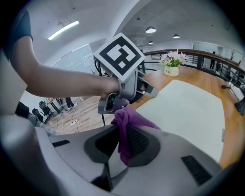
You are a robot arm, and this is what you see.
Point column 149, row 112 nearer to the lens than the cloth located at column 124, row 126?
Nope.

Depth-wise, point column 90, row 52 or point column 143, row 47: which comes first?
point column 90, row 52

Which one is closer to the lens, point column 170, row 129 or point column 155, row 99, in this image?
point column 170, row 129

